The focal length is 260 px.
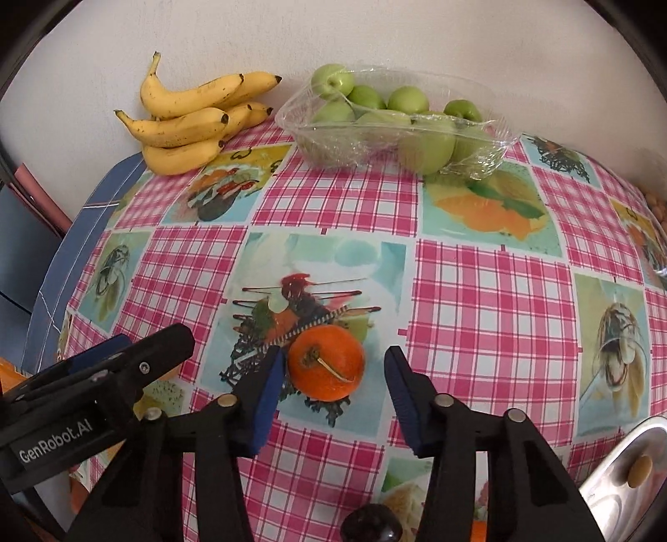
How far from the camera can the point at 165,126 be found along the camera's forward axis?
0.22 meters

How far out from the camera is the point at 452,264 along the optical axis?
14.6cm

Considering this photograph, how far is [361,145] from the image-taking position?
6.41 inches

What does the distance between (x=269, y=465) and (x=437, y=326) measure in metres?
0.12

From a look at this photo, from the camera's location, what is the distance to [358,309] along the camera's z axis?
14.5cm

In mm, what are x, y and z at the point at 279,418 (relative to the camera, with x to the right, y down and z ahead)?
(-29, 72, 125)

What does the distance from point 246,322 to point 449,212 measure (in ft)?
0.52

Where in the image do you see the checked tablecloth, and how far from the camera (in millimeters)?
[492, 300], 131 millimeters

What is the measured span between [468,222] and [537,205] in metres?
0.08

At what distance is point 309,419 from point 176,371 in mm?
100

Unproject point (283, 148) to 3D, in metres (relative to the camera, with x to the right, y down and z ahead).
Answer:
(-0.052, -0.146, 0.238)

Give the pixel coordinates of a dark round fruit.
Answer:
(371, 523)

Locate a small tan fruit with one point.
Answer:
(640, 471)

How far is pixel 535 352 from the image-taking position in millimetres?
112

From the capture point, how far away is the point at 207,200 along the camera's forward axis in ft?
0.71

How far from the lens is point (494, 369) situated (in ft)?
0.38

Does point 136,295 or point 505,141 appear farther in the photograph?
point 136,295

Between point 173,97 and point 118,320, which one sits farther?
point 173,97

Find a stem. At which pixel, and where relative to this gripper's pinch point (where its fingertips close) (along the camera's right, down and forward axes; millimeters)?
(329, 367), offset (-3, -2, -25)

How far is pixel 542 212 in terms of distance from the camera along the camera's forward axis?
0.493 ft

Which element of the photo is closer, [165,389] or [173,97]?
[165,389]
